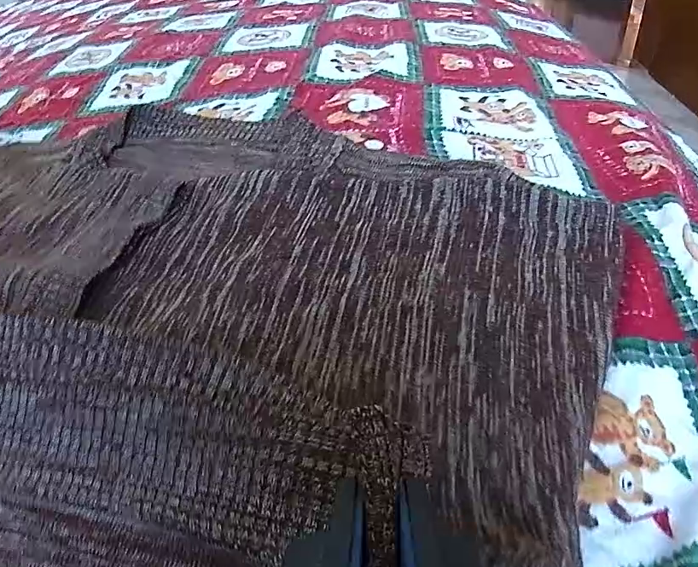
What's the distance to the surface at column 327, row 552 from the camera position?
8.6 cm
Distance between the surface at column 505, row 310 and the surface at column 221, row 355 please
10.3 cm
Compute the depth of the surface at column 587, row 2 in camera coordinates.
327.1 cm
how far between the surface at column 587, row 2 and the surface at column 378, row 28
379.5 cm
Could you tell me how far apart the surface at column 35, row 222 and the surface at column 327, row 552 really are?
26.4 cm
